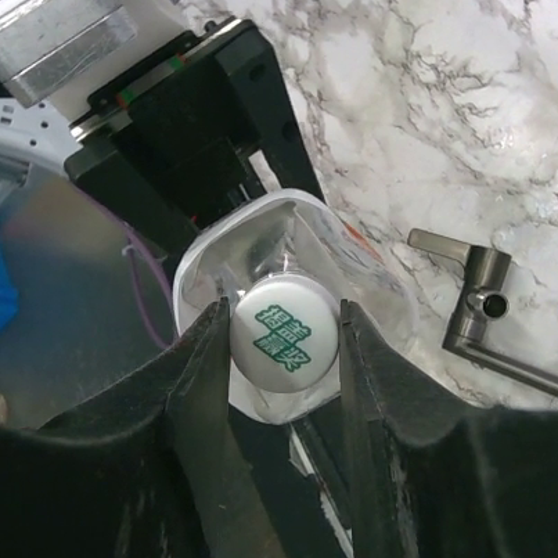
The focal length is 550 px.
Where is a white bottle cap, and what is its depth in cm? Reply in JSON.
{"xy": [284, 324], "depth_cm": 14.0}
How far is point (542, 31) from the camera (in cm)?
44.5
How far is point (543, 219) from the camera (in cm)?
41.4
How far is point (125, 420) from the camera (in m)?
0.073
